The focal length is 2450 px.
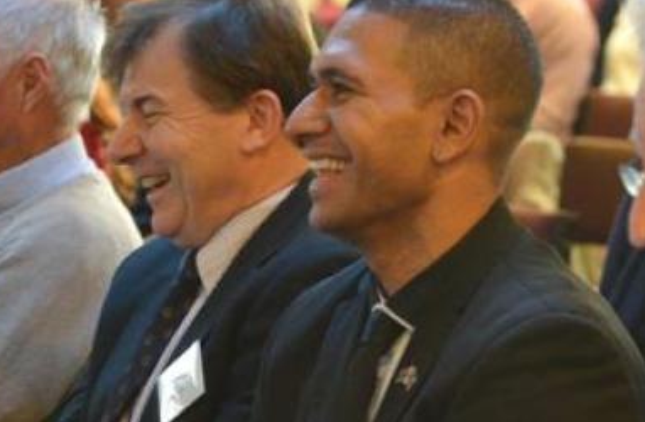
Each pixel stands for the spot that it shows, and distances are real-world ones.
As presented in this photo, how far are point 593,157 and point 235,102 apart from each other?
2.14 m

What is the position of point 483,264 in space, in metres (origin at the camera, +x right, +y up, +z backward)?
(0.19, -0.06, -2.95)

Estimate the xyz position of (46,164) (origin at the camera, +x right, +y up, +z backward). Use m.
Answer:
(-0.46, 0.08, -4.10)

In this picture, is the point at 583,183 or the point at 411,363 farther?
the point at 583,183

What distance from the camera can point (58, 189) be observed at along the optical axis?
406cm

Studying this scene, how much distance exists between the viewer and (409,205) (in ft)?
9.83

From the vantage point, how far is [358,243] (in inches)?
120

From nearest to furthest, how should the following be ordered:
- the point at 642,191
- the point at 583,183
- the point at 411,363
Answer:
1. the point at 642,191
2. the point at 411,363
3. the point at 583,183

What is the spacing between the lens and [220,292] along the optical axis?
3.46 metres

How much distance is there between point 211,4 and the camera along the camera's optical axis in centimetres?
362

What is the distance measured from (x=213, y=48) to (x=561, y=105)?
393 cm

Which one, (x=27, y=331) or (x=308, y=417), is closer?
(x=308, y=417)

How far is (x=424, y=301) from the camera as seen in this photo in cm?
293

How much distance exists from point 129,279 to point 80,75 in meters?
0.63

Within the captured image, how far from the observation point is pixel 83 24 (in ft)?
14.0

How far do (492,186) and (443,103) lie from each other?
119 millimetres

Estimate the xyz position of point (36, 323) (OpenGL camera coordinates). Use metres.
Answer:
(-0.45, -0.18, -3.88)

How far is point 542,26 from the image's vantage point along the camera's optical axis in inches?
300

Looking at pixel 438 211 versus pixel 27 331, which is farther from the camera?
pixel 27 331

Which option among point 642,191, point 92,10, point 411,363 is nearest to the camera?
point 642,191

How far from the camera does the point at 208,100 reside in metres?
3.56

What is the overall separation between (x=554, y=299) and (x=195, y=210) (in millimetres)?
855

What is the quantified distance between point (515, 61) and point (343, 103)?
0.73ft
